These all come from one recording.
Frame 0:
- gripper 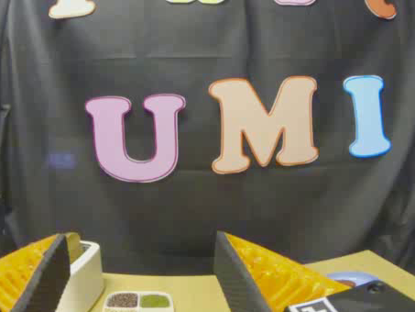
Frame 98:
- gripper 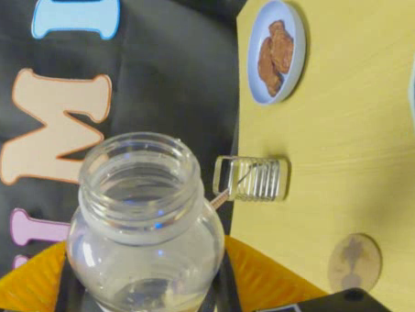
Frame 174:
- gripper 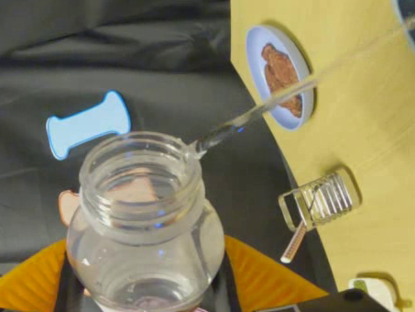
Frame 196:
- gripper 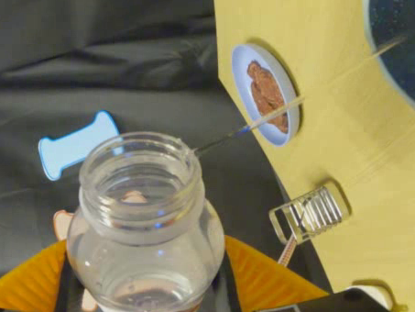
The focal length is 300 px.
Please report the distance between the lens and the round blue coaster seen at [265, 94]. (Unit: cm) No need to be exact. 52
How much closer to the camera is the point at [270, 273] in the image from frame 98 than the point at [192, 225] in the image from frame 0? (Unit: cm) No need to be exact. 78
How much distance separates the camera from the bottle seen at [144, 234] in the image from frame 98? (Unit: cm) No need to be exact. 9
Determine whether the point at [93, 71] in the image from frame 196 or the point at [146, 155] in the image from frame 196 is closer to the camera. point at [146, 155] in the image from frame 196
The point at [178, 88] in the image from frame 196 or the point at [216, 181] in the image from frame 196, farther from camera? point at [178, 88] in the image from frame 196
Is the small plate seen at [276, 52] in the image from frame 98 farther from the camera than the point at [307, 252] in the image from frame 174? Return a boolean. false
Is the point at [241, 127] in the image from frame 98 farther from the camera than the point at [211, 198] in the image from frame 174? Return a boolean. false
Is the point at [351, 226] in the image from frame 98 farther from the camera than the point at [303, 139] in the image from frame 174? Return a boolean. false
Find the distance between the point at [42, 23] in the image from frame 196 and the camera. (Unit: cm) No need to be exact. 89
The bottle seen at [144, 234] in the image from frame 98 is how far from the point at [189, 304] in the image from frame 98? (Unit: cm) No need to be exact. 5
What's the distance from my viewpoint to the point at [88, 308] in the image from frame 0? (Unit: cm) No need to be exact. 54
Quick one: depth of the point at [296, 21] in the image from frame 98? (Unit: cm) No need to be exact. 42
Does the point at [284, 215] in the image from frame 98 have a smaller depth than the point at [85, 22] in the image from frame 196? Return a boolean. true
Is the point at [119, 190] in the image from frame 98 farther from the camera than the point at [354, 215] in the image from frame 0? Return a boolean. false
